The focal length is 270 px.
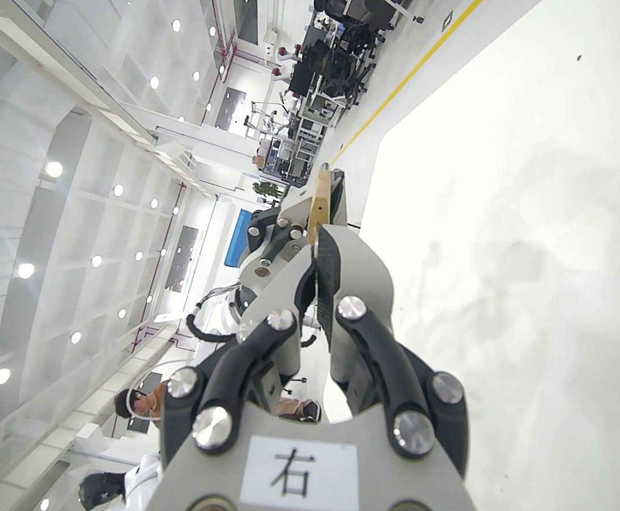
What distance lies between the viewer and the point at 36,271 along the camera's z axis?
3386 mm

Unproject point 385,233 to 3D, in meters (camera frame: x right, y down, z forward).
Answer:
(0.135, -0.039, 0.469)

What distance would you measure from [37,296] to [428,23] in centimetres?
561.9

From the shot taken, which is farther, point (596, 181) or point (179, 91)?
point (179, 91)

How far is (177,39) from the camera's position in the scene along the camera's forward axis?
4641mm

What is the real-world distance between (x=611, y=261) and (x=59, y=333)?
225.36 inches

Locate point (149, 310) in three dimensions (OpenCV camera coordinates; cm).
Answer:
(-369.1, 126.4, 625.7)

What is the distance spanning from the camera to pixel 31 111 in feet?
8.805

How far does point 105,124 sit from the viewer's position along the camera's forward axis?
3833 mm

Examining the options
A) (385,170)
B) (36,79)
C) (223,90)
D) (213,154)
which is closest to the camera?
(385,170)

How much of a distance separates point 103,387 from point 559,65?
263.01 inches

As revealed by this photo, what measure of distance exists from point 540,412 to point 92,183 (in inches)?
207.35

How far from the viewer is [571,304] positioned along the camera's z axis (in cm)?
17.7

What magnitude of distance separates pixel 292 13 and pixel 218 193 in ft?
14.011

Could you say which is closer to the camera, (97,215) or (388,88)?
(388,88)

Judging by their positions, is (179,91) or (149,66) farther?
(179,91)

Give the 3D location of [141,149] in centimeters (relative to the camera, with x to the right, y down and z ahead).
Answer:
(-308.9, -198.6, 484.5)

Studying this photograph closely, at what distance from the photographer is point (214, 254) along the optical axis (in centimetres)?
648.4

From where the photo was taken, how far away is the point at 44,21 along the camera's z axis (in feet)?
8.286

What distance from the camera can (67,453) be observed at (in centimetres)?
381.2

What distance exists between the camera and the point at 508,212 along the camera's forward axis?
0.243 meters

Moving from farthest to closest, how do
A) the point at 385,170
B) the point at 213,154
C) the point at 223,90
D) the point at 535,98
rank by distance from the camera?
the point at 223,90
the point at 213,154
the point at 385,170
the point at 535,98

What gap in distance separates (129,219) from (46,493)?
4.423m
